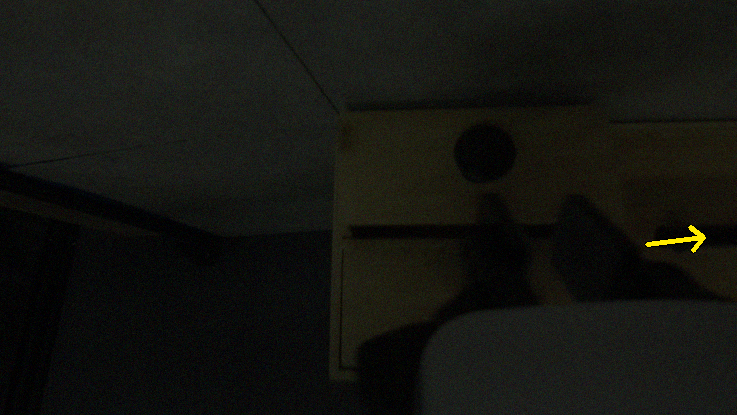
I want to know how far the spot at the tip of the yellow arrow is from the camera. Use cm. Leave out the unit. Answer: 22.6
